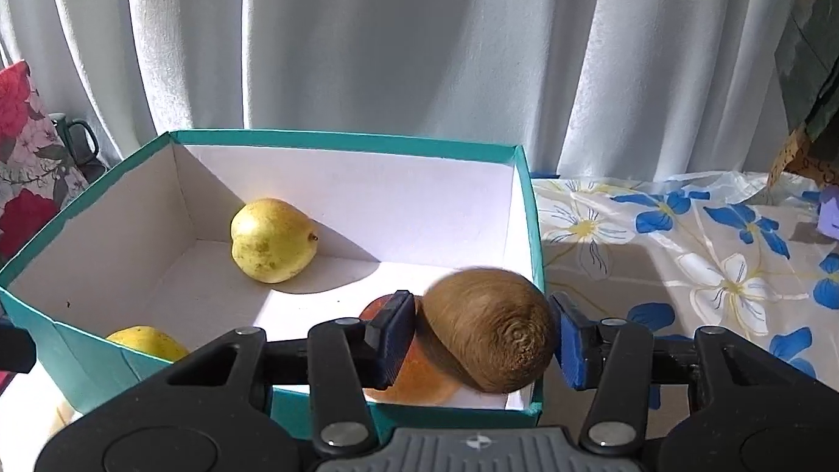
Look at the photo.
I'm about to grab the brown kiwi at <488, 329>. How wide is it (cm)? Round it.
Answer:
Roughly 4 cm.
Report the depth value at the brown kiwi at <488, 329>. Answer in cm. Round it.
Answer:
Estimated at 11 cm.
